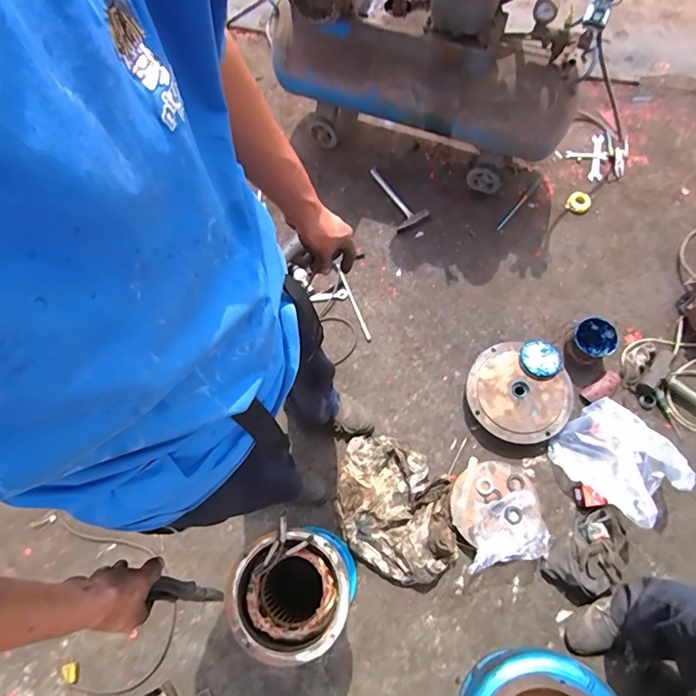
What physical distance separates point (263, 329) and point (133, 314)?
0.408ft

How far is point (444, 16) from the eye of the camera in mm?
1260

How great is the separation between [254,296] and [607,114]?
1.761m

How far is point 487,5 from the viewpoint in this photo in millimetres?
1157

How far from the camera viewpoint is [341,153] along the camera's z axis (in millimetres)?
1670

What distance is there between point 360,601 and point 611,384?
3.127ft

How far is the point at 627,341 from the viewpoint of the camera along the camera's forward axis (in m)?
1.418

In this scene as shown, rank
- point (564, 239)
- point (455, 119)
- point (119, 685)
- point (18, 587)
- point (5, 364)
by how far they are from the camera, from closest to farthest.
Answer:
point (5, 364) → point (18, 587) → point (119, 685) → point (455, 119) → point (564, 239)

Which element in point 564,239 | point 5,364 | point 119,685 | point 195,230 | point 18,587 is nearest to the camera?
point 5,364

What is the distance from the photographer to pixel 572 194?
1.560 meters

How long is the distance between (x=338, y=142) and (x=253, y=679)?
5.530ft

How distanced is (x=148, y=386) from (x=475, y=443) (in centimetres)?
114.5

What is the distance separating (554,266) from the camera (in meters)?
1.477

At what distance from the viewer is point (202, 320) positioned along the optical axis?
34.3 centimetres

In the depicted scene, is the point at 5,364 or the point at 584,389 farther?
the point at 584,389

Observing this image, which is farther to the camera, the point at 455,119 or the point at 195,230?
the point at 455,119

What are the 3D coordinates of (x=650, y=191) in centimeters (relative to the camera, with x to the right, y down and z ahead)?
(105.8, -54.5, 158.3)

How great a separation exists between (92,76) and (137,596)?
0.532 meters

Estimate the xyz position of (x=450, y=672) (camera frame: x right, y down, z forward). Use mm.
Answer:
(265, 836, 1133)

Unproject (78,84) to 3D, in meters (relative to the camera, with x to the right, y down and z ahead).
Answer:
(-0.122, -0.119, 0.215)

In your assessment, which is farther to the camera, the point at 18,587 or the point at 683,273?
the point at 683,273

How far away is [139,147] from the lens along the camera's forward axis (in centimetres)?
25.2

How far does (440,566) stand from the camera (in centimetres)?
118.3
